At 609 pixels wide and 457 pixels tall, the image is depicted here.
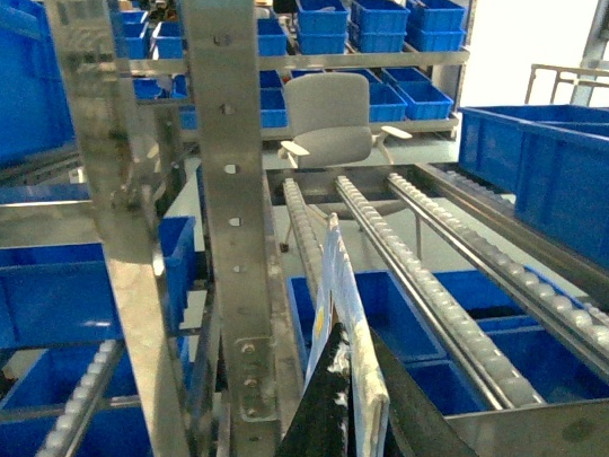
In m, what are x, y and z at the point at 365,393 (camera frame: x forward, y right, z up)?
(0.070, 0.010, -0.026)

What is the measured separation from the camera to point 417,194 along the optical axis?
1.068 meters

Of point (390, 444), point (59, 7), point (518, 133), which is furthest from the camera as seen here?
point (518, 133)

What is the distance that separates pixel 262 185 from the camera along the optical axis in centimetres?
39.8

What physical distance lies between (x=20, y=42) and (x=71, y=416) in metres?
0.536

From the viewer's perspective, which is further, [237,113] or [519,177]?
[519,177]

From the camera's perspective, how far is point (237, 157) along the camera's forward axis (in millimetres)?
382

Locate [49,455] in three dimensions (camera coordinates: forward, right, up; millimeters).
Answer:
(601, -341, -304)

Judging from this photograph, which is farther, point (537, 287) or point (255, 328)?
point (537, 287)

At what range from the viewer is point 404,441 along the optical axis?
0.066m

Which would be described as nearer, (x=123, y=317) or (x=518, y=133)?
(x=123, y=317)

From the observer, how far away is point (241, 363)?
463 millimetres

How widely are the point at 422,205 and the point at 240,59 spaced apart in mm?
745

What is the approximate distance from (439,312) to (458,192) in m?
0.502

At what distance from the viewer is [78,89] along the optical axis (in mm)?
318

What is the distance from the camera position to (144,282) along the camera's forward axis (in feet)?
1.337

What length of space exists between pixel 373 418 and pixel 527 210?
855 mm

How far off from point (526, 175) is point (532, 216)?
2.91 inches

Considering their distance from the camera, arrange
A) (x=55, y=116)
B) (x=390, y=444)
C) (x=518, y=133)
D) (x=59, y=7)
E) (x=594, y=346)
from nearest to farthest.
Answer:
(x=390, y=444), (x=59, y=7), (x=594, y=346), (x=55, y=116), (x=518, y=133)

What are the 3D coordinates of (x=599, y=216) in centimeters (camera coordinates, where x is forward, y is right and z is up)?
(63.9, 41.8, 1.8)

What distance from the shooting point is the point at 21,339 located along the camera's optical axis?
0.900 m

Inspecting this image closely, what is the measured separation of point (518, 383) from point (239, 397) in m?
0.296

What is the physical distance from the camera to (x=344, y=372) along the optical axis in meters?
0.077
